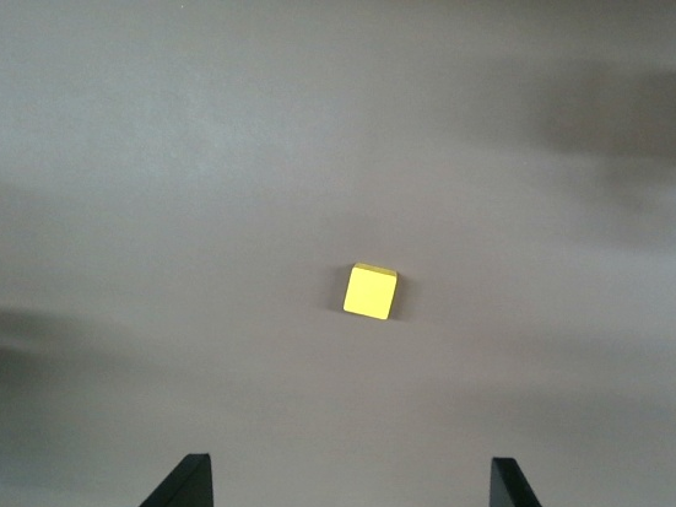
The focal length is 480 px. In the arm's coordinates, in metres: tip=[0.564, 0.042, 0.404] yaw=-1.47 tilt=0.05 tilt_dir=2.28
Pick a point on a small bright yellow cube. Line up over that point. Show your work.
Small bright yellow cube: at (372, 282)
Going straight down, the gripper lands at: (387, 303)
Offset right in the image ≈ -0.017 m
Offset up in the image ≈ 0.023 m
Image right, in the arm's axes = (cos(yaw), sin(yaw)) = (cos(-1.47), sin(-1.47)) = (0.101, -0.995)
Image up, in the arm's axes = (-sin(yaw), cos(yaw)) = (0.995, 0.101)
Move = offset right * image right + offset up * image up = -0.017 * (0.101, -0.995) + 0.023 * (0.995, 0.101) = (0.021, 0.019) m
Goal = tip + move = (0.564, 0.042) + (0.021, 0.019) = (0.585, 0.061) m
Length of the move = sqrt(0.021^2 + 0.019^2) = 0.028 m
Lined up before the move (within 0.02 m)? 0.028 >= 0.02, so no
